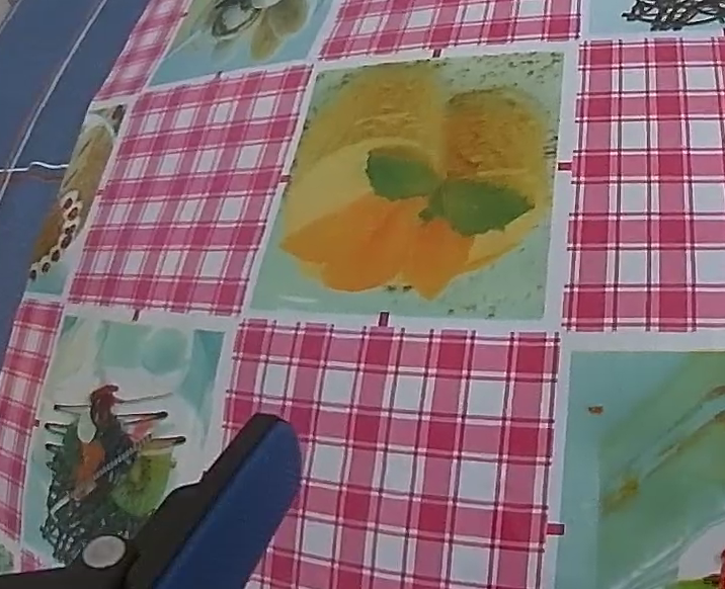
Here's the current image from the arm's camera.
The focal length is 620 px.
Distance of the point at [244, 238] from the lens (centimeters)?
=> 25.6 cm, roughly.
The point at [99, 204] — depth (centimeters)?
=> Depth: 31.2 cm.
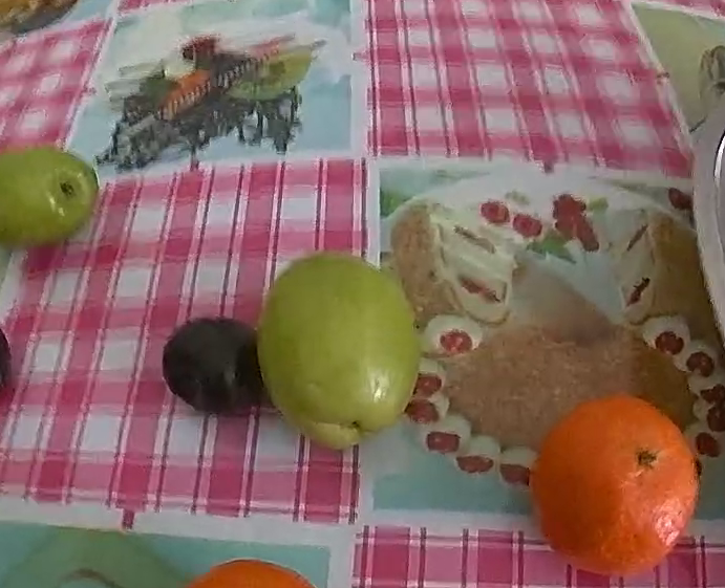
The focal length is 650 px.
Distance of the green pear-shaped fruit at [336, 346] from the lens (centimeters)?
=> 14.1 cm, roughly.
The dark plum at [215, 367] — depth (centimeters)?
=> Depth: 15.6 cm.
